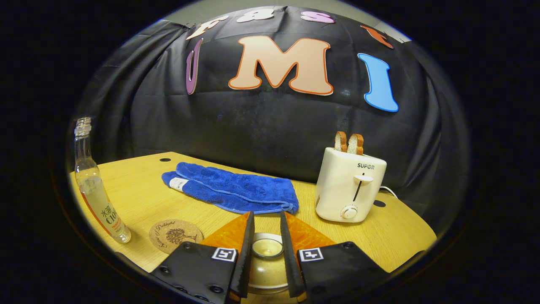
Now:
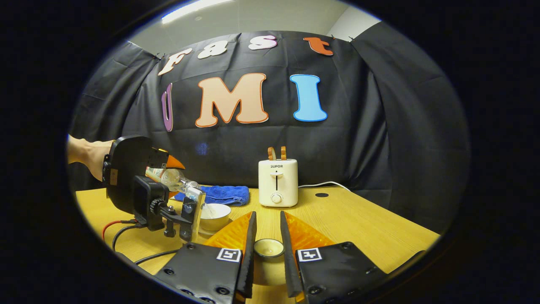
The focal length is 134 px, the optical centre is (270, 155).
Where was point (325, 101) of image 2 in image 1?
[396, 92]
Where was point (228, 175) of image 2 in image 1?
[263, 160]
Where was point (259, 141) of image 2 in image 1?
[317, 119]
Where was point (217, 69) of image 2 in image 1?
[262, 30]
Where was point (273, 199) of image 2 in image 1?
[346, 213]
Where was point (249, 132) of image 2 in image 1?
[304, 105]
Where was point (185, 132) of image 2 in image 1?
[211, 96]
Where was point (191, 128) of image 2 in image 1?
[221, 90]
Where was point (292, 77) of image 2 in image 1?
[360, 55]
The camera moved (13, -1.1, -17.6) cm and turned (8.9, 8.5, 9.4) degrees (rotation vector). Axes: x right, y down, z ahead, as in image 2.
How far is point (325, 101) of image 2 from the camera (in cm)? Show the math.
Same point in image 1: (396, 92)
Lens distortion: too large to triangulate
Estimated depth ≈ 58.7 cm
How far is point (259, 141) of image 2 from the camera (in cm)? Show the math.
Same point in image 1: (317, 119)
Lens distortion: too large to triangulate
Estimated depth ≈ 63.5 cm
